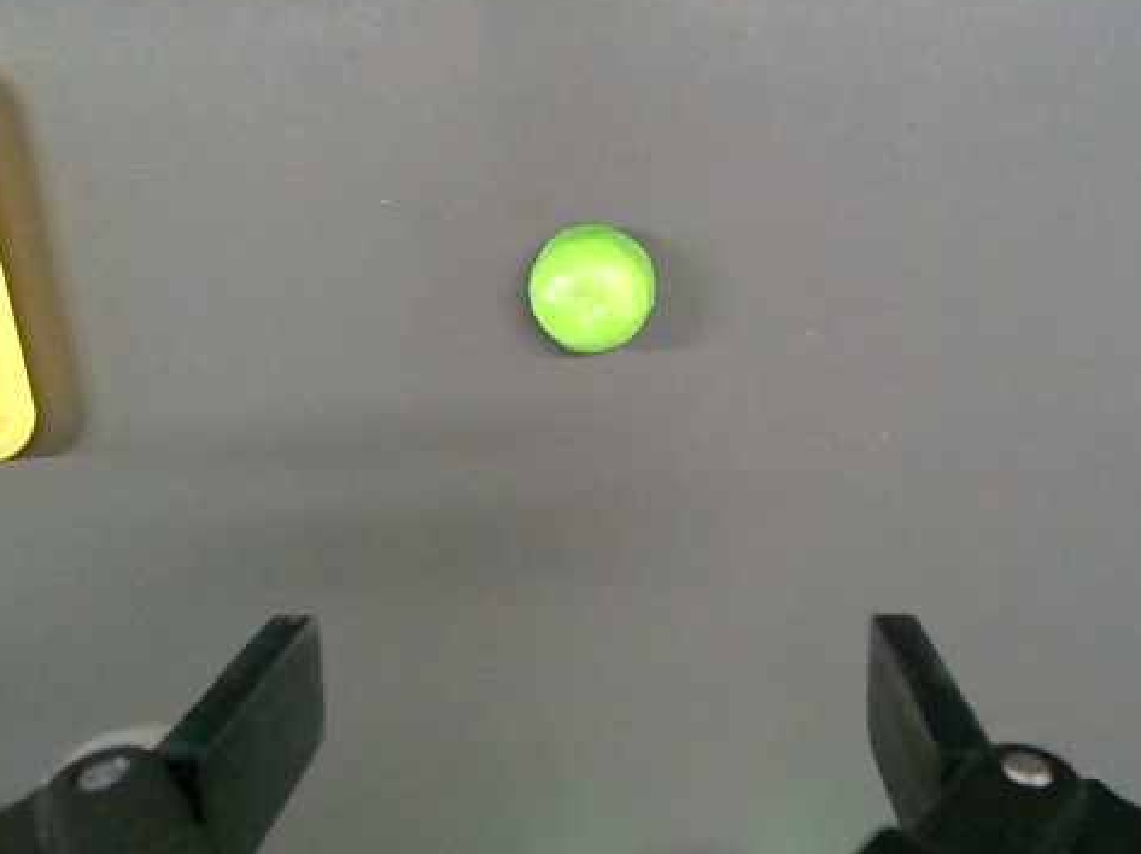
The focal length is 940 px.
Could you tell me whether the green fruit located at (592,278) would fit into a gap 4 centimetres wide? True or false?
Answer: false
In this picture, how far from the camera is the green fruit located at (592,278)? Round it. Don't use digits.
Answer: fifty-four centimetres
